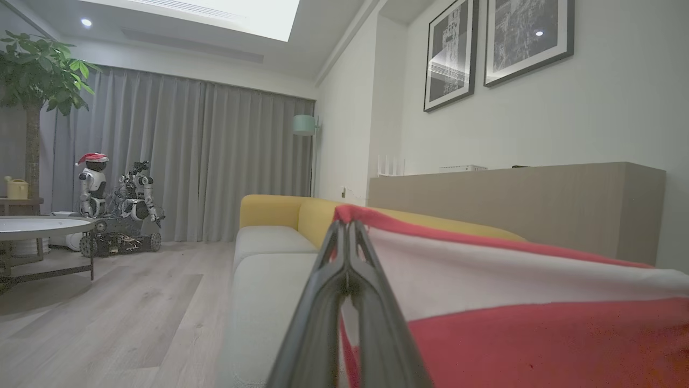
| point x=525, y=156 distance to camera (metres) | 1.16 |
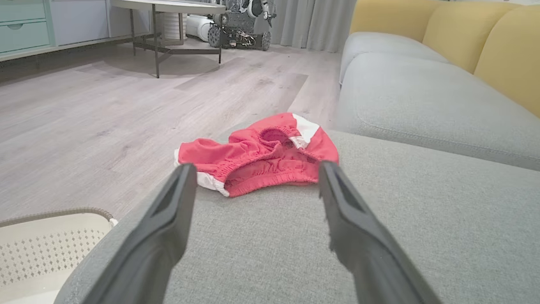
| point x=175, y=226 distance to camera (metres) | 0.08 |
